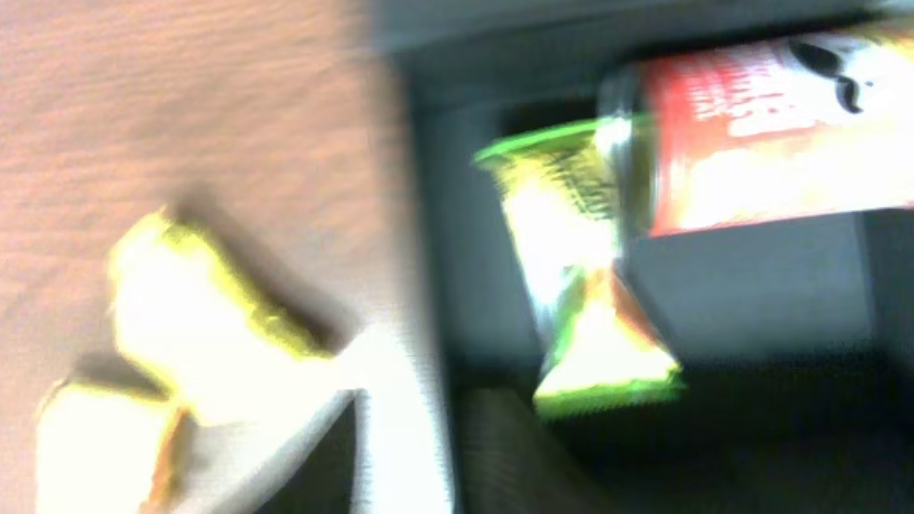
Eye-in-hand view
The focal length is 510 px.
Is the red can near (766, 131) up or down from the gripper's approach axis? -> Up
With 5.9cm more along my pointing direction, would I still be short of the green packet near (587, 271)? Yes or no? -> Yes
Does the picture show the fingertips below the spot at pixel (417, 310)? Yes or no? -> Yes
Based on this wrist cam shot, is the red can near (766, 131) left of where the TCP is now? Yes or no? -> No
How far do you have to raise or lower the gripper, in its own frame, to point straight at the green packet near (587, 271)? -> Down: 3.3cm
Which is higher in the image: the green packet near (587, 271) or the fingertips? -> The green packet near (587, 271)
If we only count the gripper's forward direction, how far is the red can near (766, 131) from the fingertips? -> 9.1cm
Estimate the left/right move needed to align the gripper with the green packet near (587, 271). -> Right: 7.0cm
